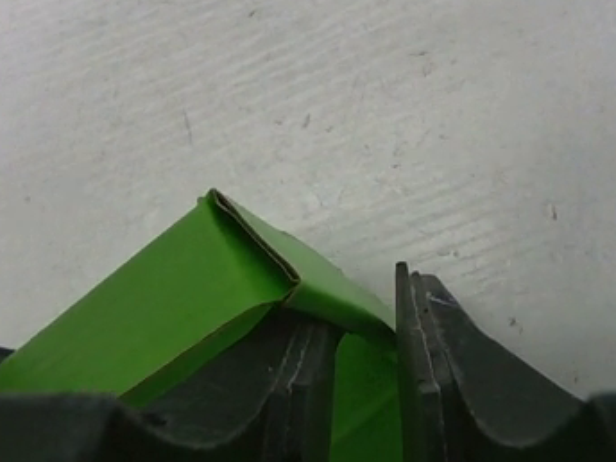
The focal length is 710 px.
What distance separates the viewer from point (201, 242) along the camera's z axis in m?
0.110

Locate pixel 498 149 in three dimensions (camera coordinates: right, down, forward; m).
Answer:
(0.051, -0.022, 0.183)

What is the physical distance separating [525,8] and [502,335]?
0.292ft

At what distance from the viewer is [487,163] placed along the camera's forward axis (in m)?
0.183

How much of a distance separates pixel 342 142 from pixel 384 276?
3.9cm

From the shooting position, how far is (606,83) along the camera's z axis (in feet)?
0.583

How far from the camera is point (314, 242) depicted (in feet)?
0.634

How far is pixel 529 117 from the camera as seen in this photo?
182mm

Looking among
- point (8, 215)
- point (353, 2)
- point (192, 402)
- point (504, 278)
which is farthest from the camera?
point (8, 215)

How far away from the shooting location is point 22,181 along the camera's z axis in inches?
8.70

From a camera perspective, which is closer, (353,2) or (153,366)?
(153,366)

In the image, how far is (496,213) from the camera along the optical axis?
181 millimetres

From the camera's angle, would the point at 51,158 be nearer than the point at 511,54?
No

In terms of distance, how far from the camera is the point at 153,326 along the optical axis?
0.108 m

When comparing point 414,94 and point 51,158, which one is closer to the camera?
point 414,94

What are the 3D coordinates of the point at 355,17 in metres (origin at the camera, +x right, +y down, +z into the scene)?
(0.014, -0.062, 0.199)

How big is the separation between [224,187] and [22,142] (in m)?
0.069

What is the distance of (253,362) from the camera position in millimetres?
94

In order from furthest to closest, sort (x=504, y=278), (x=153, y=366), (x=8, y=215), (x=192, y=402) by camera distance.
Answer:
(x=8, y=215) → (x=504, y=278) → (x=153, y=366) → (x=192, y=402)

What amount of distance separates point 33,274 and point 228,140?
70 millimetres

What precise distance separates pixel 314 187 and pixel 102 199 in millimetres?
64

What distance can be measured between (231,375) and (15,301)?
0.147 metres

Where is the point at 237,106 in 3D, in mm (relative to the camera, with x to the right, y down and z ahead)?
(-20, -36, 205)
